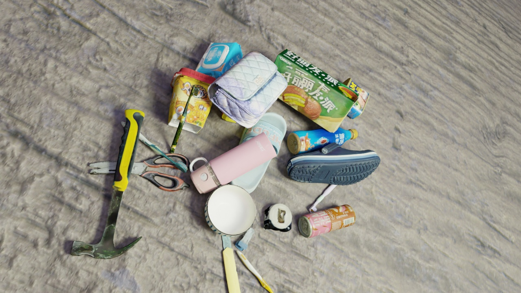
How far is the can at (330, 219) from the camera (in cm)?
95.7
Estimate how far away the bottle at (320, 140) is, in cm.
104.3
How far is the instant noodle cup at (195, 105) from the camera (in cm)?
90.0
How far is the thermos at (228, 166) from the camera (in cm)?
86.8
